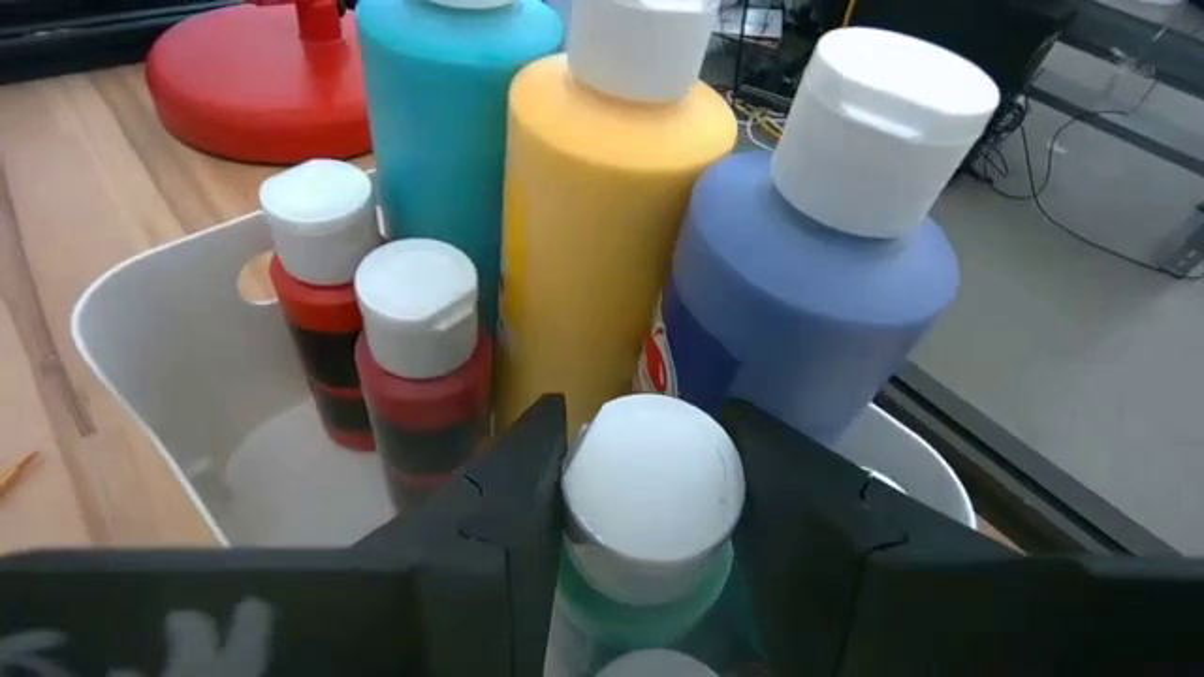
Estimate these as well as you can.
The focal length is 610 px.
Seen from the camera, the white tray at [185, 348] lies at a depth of 0.173 m.
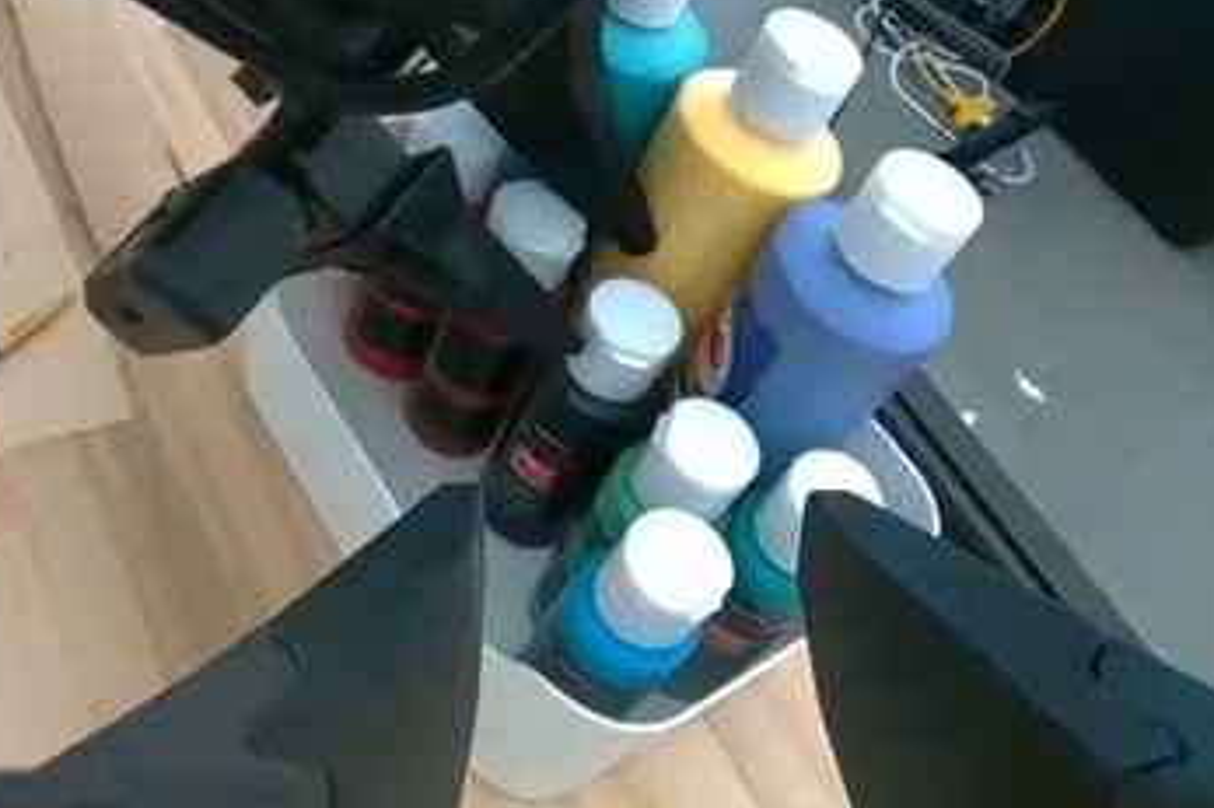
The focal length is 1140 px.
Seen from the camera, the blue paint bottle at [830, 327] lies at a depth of 0.270 m.
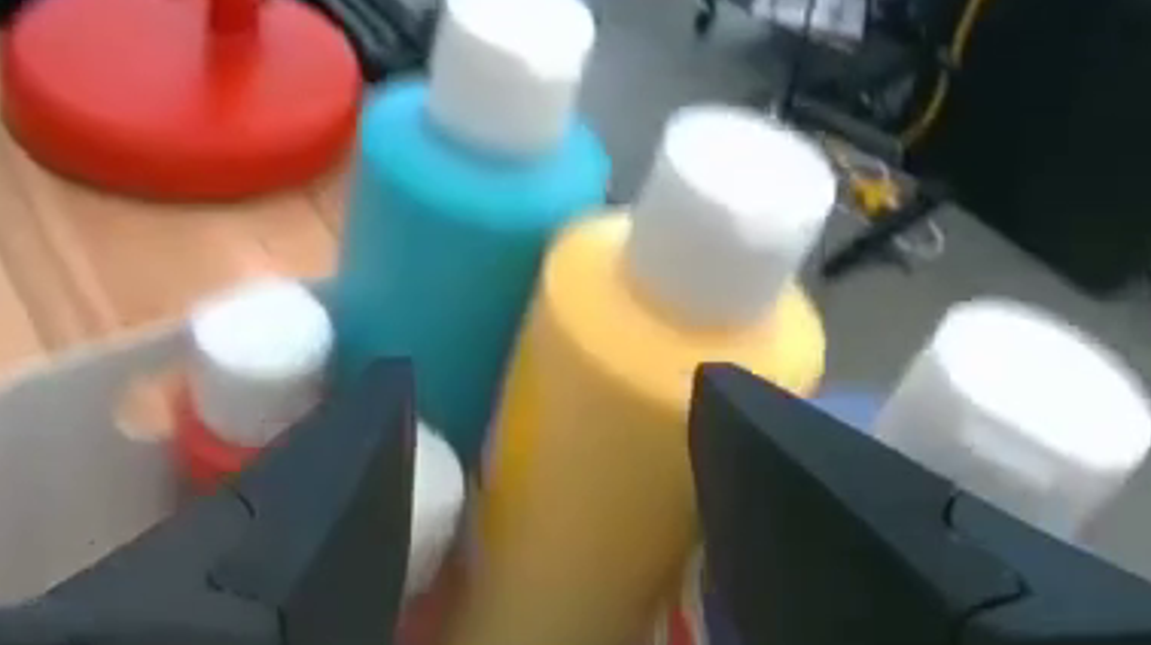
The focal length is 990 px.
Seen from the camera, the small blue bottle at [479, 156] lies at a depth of 0.179 m.
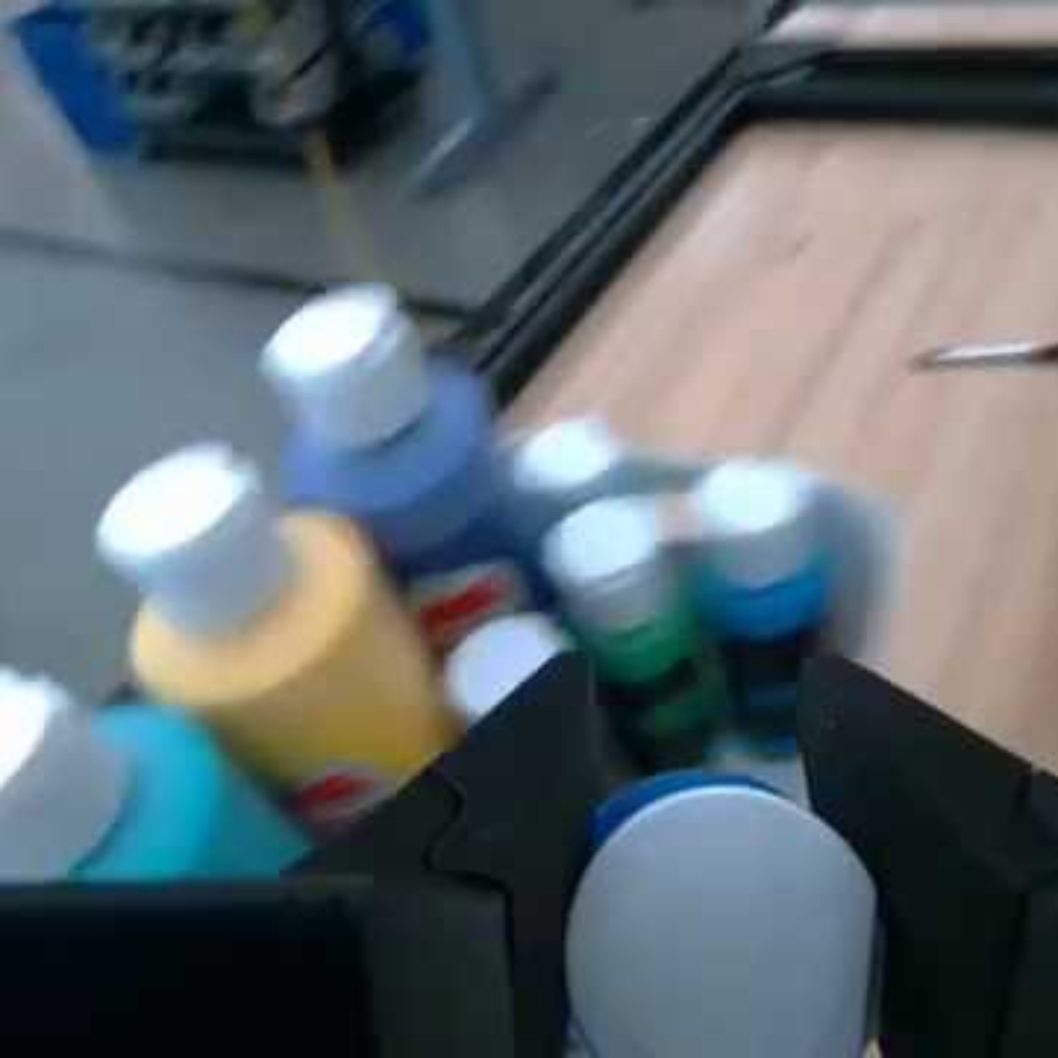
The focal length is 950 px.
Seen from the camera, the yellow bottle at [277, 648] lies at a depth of 0.175 m.
